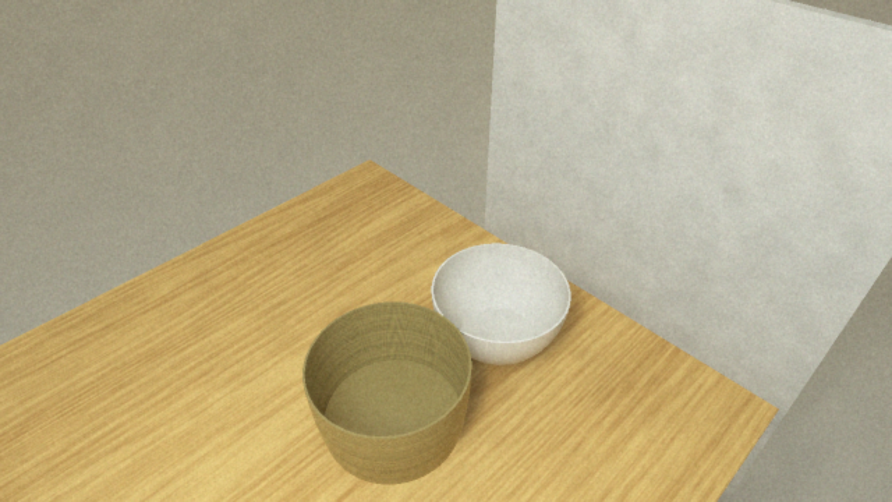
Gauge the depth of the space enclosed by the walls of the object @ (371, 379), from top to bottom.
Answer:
0.097 m.
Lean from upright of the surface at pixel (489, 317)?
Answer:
90 deg.
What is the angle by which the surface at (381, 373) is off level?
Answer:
0 deg.
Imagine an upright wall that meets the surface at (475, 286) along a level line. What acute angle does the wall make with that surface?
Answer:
30 deg.
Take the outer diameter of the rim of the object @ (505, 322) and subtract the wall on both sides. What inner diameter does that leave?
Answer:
0.165 m.
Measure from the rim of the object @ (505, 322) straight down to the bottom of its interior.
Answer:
0.084 m.
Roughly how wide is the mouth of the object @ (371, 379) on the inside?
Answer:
0.173 m.
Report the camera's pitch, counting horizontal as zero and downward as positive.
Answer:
42 deg.
